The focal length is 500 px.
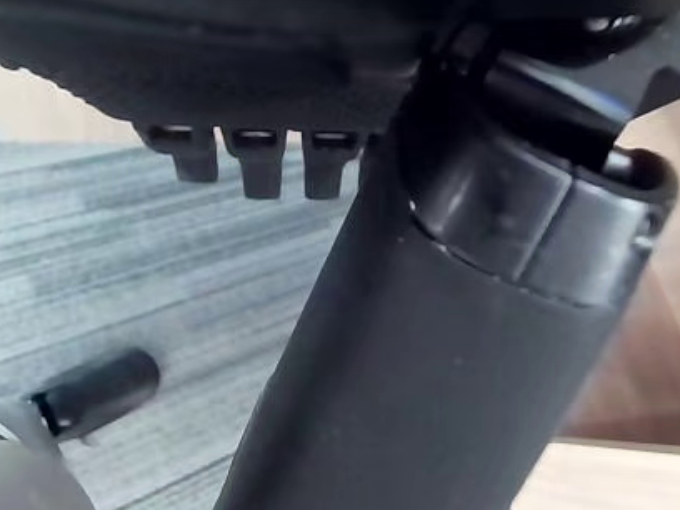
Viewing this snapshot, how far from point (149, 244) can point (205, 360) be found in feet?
0.51

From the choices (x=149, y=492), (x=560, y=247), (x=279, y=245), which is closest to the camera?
(x=560, y=247)

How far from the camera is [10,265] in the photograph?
539 mm

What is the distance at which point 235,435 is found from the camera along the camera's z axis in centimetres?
57.2

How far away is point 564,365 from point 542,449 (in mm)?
12

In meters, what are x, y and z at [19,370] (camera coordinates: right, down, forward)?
(-0.335, 0.121, 0.516)

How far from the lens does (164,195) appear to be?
61.6 cm

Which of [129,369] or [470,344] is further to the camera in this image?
[129,369]

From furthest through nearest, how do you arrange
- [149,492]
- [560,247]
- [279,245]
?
1. [279,245]
2. [149,492]
3. [560,247]

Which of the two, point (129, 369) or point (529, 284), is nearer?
point (529, 284)

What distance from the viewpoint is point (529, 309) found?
0.05 metres

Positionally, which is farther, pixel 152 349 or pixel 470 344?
pixel 152 349

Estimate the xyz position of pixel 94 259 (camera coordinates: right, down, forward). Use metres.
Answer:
(-0.283, 0.005, 0.570)

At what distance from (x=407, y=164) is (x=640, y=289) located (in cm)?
83.4

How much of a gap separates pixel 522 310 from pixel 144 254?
597mm

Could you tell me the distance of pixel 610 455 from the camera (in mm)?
485

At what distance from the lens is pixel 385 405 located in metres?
0.05

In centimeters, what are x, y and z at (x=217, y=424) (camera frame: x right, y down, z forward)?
(-14.2, 19.5, 56.8)

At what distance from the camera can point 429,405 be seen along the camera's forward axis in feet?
0.17

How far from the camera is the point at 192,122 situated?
8.3 cm

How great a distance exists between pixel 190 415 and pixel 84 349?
0.14 metres

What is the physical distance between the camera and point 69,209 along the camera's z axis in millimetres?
575

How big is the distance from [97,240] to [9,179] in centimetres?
11.5
